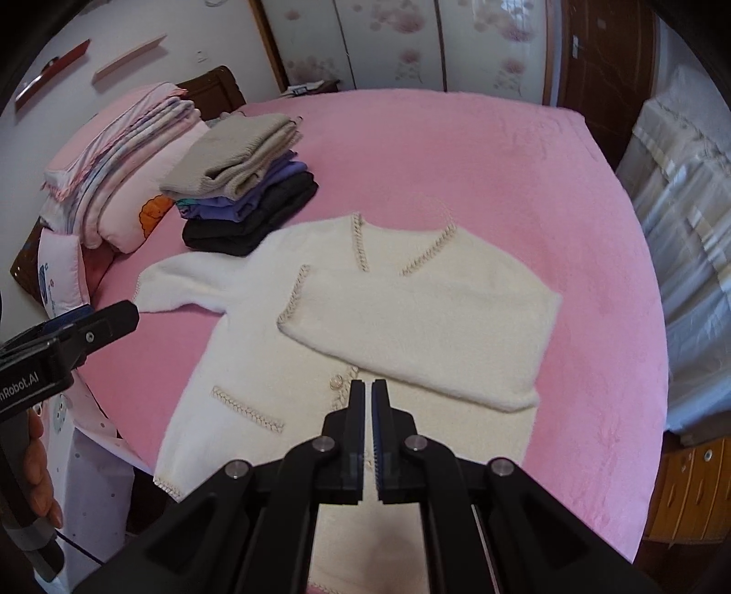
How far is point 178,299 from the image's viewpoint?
539mm

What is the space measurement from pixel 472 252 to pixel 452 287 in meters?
0.082

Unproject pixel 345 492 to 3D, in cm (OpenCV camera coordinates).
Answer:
(-0.6, 5.1, 6.7)

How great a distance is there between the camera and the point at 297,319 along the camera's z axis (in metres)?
0.452

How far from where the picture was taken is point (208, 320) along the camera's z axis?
1.624 ft

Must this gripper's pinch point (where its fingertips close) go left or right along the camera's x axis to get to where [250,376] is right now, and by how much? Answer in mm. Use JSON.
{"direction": "left", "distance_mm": 189}

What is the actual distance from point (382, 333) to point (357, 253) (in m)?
0.171

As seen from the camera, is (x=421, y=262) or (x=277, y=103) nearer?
(x=421, y=262)

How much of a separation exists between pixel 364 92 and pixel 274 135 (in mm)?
1007

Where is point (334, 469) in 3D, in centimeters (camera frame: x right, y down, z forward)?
(-1.0, 4.7, 7.4)

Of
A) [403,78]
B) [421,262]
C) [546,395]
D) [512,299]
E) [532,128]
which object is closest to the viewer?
[546,395]

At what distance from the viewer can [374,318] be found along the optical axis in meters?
0.430

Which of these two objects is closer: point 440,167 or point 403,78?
point 440,167

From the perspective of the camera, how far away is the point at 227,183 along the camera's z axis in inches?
17.60

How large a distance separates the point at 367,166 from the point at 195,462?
78.2 cm

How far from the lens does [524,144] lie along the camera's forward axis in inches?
25.41

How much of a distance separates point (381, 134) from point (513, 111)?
605 millimetres

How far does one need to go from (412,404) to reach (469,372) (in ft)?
0.292

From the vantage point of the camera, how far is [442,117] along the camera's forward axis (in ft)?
2.668

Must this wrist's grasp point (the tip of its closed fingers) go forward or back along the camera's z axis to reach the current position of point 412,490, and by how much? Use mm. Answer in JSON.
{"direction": "back", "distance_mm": 62}

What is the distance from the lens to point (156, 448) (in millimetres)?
373

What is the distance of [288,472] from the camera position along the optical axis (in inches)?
2.67

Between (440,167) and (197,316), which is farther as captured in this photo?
(440,167)

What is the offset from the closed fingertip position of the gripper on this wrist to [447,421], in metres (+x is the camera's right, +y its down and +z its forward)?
(0.104, 0.105, 0.204)

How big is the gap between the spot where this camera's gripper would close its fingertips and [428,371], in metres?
0.259

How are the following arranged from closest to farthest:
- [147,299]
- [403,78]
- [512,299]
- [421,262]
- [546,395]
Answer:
[546,395], [512,299], [421,262], [147,299], [403,78]

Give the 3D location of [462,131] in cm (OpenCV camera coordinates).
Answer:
(31.0, -58.7, 72.6)
